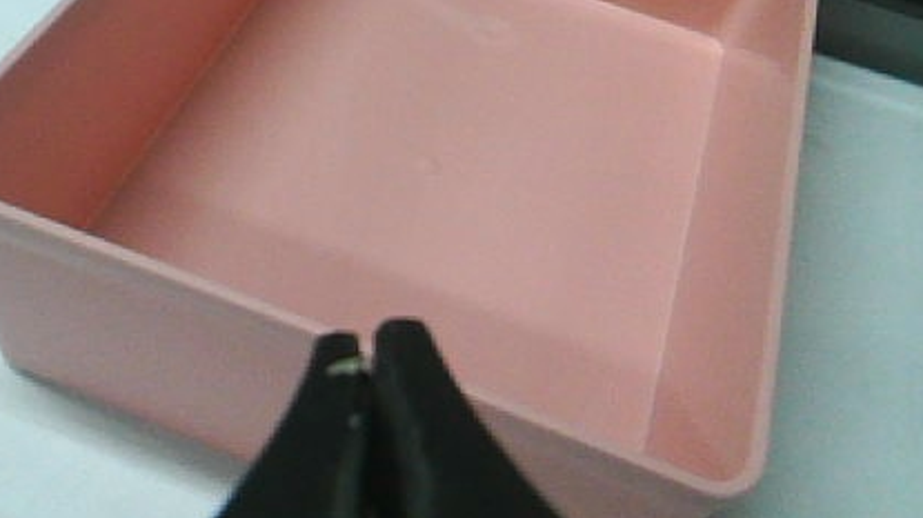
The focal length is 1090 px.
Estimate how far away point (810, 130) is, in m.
0.518
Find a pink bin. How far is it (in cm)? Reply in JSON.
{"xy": [448, 58], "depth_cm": 50.9}
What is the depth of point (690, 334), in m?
0.383
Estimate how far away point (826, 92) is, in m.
0.540
